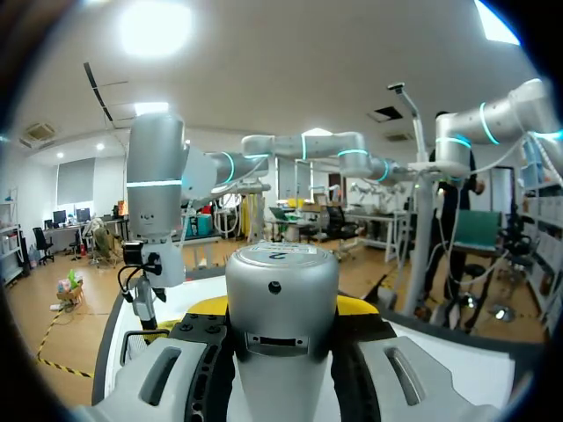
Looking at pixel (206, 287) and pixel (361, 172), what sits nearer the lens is pixel (206, 287).
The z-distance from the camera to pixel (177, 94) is 6.4 ft.
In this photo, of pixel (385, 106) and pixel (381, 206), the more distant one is pixel (381, 206).
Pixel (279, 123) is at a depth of 11.6 ft.
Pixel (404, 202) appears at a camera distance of 13.8 ft.
